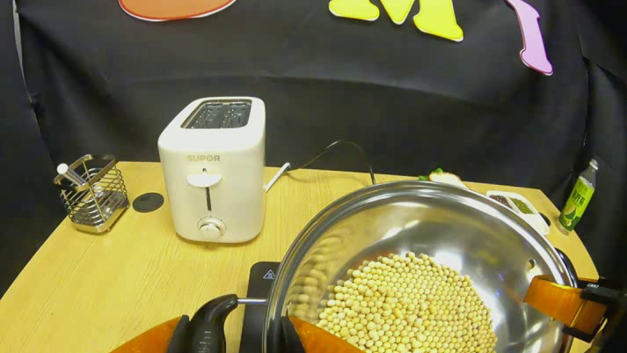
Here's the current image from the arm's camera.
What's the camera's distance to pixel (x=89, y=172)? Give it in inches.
12.6 inches
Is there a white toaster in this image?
yes
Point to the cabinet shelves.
not in this picture
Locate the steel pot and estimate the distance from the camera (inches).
(x=431, y=231), 9.8 inches
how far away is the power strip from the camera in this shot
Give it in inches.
power strip not visible
